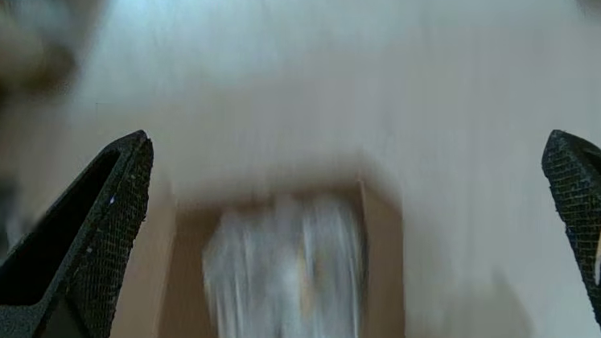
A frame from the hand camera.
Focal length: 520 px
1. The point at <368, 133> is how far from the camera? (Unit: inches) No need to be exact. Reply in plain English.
The point at <368, 133> sits 31 in from the camera.
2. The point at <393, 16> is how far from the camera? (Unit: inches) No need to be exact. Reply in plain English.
The point at <393, 16> sits 33 in from the camera.
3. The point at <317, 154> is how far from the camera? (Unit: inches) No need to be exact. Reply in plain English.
The point at <317, 154> sits 33 in from the camera.
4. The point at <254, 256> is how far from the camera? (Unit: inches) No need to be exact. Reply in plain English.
The point at <254, 256> sits 25 in from the camera.
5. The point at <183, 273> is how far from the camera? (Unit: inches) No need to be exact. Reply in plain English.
The point at <183, 273> sits 30 in from the camera.
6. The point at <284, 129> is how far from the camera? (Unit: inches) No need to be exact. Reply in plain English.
The point at <284, 129> sits 35 in from the camera.
